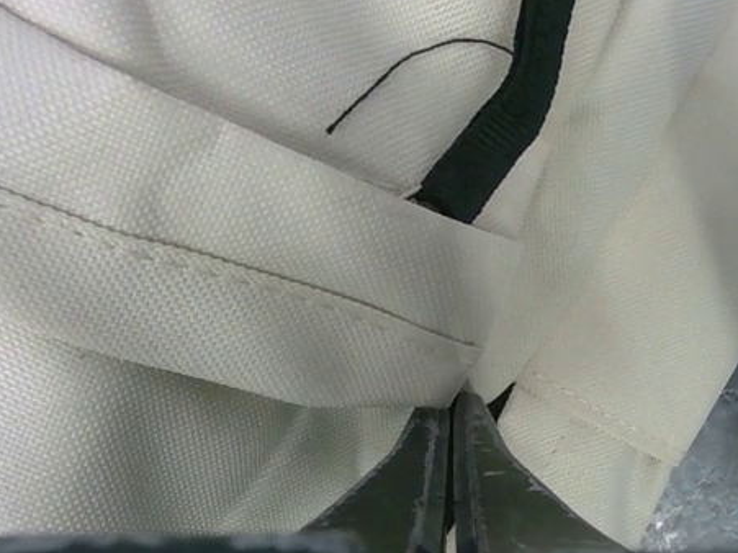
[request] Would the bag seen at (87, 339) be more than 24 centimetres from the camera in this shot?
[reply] no
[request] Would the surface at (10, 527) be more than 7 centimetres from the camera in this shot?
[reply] yes
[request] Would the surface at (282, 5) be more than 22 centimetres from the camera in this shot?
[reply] no
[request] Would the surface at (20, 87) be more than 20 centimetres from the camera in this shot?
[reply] no
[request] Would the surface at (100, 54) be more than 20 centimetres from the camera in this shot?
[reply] no
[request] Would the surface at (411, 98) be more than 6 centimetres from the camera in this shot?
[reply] yes
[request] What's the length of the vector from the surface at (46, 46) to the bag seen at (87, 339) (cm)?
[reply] 3.8 centimetres
